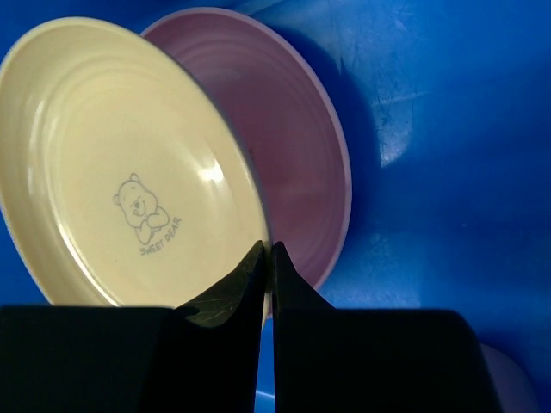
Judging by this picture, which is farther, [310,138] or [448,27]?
[310,138]

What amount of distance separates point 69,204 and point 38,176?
2.5cm

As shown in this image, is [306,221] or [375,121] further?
[306,221]

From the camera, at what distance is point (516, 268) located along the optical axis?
16.9cm

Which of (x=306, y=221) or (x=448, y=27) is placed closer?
(x=448, y=27)

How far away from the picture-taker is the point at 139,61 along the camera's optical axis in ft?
0.486

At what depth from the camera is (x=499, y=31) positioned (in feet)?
0.483

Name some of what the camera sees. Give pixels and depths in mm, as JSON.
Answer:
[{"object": "tan-yellow plate", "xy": [129, 163], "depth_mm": 182}, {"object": "pink plate", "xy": [301, 155], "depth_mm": 204}]

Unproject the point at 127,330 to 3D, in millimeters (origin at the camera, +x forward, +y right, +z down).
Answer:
(33, -15, 12)

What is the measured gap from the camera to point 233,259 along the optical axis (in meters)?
0.173

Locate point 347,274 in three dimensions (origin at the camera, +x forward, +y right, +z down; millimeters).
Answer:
(218, 41, 45)

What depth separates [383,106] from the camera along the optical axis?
7.08 inches

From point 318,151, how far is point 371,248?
6.7 cm

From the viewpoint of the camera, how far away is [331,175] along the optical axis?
0.198m

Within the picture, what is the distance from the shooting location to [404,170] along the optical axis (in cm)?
18.4

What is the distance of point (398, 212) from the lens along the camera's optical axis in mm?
191

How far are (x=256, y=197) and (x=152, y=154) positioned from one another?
6.8cm
